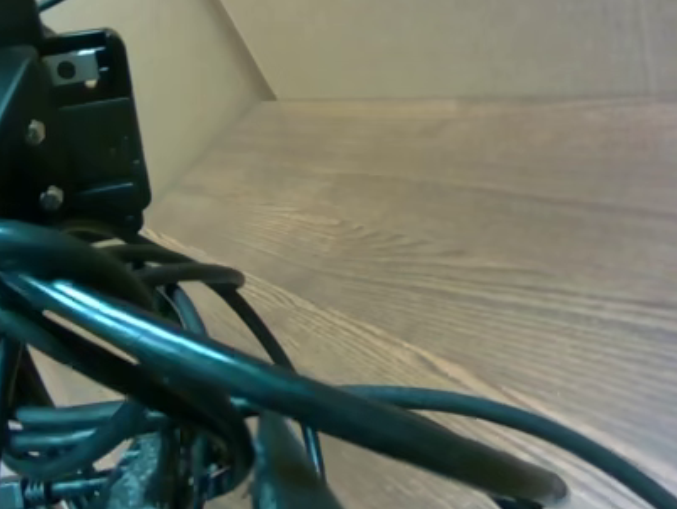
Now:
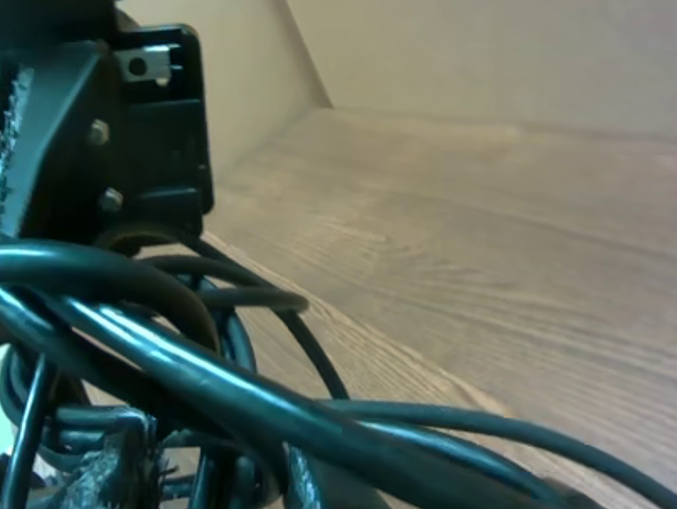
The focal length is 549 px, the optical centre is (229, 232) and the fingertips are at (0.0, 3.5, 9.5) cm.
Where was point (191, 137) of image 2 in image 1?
[124, 134]
